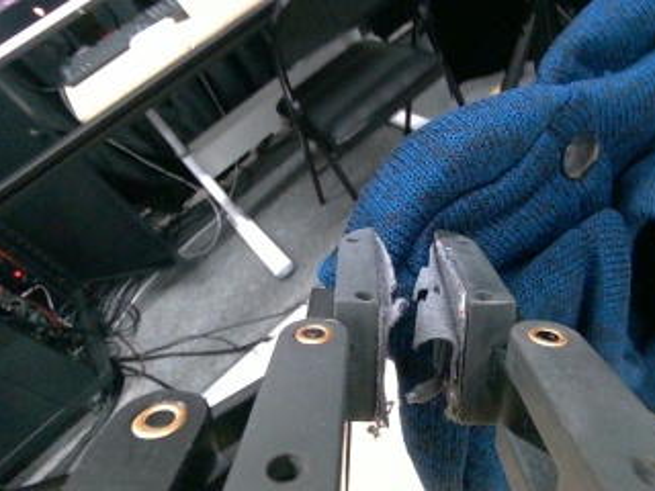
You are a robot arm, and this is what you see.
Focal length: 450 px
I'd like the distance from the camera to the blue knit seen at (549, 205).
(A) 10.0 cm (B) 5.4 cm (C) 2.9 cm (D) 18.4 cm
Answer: A
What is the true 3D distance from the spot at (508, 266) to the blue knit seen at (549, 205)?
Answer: 1.7 cm
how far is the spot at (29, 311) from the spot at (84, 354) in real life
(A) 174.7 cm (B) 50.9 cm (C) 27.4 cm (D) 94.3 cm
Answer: C
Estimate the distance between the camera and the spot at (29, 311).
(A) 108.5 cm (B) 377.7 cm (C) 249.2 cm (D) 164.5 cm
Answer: D
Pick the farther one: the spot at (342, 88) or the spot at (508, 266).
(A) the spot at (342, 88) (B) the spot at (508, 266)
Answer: A
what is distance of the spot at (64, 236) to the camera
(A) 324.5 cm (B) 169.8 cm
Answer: B
